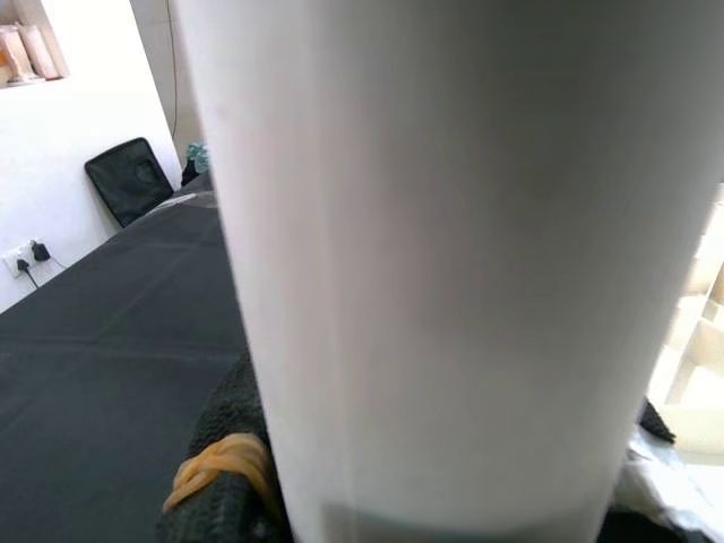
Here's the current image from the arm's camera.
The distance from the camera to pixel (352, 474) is 6.1 centimeters.
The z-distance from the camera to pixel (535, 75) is 3.9 centimeters.
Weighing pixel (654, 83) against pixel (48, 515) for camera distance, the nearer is pixel (654, 83).
